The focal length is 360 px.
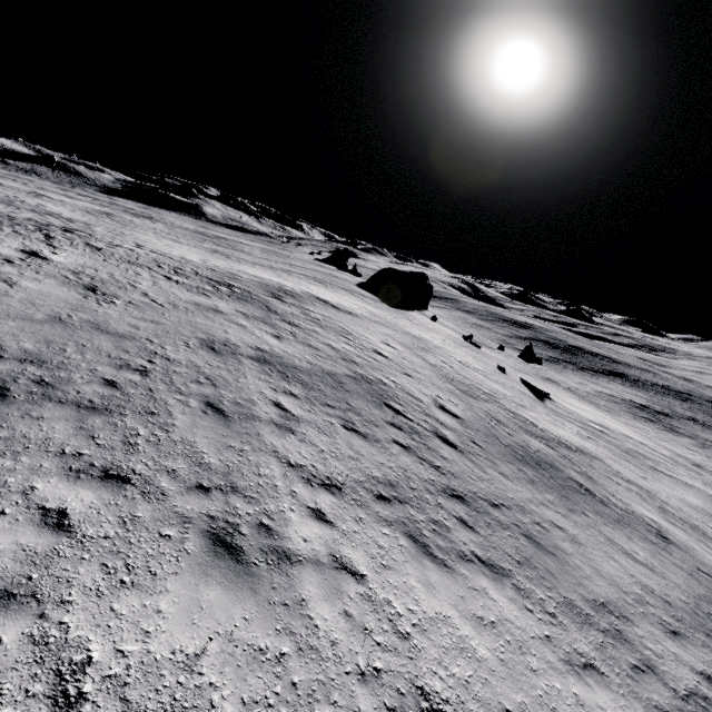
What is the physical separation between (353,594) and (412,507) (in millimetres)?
3286

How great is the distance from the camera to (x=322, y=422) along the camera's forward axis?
10.6 metres

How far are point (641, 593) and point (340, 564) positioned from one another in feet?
30.1

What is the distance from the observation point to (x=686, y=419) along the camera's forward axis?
197ft

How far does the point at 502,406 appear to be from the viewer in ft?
66.9

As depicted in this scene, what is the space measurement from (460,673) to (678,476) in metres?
27.9

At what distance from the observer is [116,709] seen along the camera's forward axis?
137 inches

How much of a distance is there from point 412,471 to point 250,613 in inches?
244

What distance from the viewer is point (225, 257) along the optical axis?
42031mm

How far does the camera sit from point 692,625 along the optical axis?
9305mm

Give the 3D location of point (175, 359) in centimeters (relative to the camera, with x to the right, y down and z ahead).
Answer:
(-540, 12, 1063)

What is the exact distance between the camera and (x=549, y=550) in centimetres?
964

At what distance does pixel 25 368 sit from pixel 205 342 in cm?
524

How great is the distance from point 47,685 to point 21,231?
23.9m

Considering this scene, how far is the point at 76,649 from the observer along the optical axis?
3777mm

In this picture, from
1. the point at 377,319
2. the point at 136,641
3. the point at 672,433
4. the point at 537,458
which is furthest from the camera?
the point at 672,433

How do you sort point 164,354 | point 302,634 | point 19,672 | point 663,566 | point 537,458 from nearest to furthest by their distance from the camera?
point 19,672
point 302,634
point 164,354
point 663,566
point 537,458

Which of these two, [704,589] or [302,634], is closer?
[302,634]

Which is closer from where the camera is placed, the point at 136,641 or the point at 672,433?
the point at 136,641

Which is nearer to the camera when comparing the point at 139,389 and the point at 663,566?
the point at 139,389

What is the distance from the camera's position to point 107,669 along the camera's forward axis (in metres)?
3.72

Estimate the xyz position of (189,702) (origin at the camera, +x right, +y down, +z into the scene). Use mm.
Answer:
(-1738, 3622, 3721)

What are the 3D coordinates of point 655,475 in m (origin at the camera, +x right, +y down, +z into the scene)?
(18.09, 7.22, 21.48)
